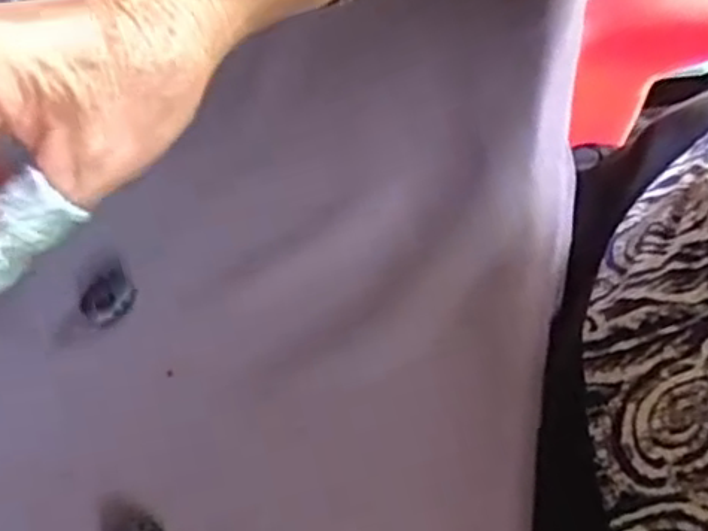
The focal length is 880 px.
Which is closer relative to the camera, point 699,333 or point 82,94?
point 82,94

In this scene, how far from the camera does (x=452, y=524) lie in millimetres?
303

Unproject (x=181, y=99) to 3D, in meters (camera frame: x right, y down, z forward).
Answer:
(-0.058, -0.056, 0.297)

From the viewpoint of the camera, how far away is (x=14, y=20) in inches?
10.58

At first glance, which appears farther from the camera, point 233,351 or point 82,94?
point 233,351

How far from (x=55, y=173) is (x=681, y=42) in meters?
0.313

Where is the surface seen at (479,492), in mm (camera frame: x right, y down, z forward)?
(44, 80, 306)

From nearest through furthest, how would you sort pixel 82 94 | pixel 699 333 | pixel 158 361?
pixel 82 94
pixel 699 333
pixel 158 361

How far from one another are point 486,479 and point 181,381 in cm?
11.8

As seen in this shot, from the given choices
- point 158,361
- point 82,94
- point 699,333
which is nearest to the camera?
point 82,94

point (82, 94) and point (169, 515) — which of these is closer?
point (82, 94)

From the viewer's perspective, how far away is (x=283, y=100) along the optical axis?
38.4 centimetres

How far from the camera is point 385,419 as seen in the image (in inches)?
12.35

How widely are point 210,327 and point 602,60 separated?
248 millimetres

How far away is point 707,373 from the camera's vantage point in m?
0.296

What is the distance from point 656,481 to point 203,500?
0.160 metres

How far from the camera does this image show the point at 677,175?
386mm

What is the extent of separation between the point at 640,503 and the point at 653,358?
0.052 m

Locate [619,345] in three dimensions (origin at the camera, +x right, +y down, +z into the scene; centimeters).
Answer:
(10.1, 3.0, 33.3)

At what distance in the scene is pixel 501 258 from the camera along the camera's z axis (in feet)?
1.090

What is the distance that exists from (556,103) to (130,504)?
0.235 meters

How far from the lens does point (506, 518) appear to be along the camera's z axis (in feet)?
0.994

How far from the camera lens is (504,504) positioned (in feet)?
0.998
